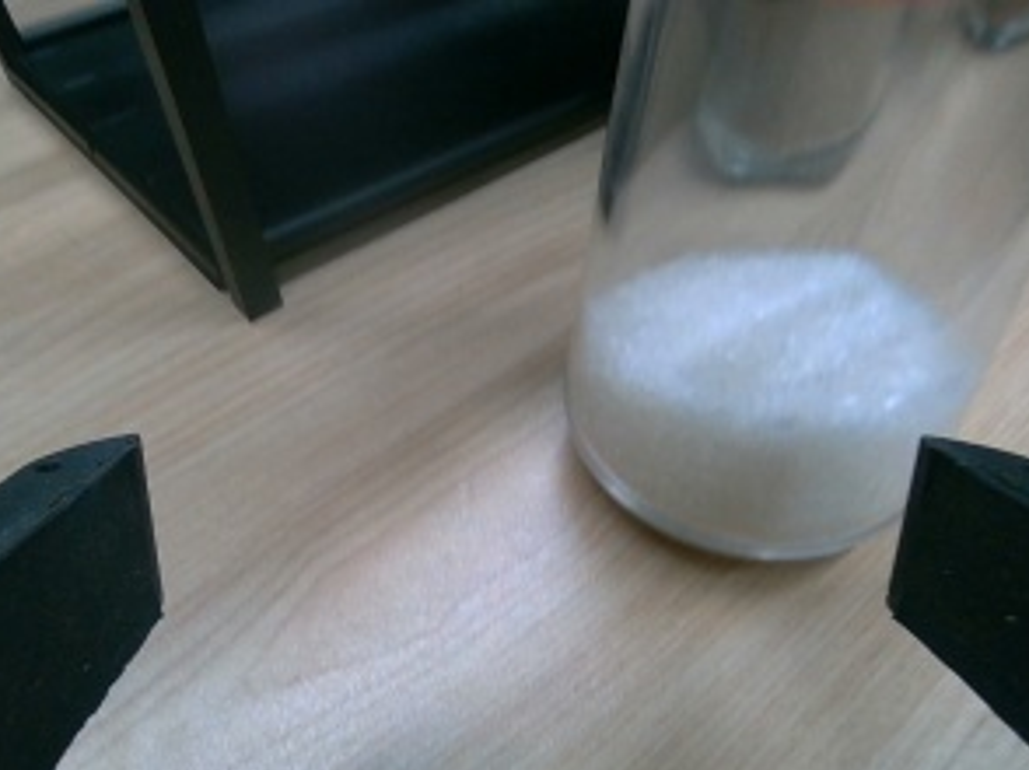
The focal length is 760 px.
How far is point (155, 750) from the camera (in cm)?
12.1
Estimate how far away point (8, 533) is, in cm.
6.6
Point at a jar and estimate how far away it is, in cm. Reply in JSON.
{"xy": [848, 134], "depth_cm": 8.9}
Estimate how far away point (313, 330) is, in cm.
18.7
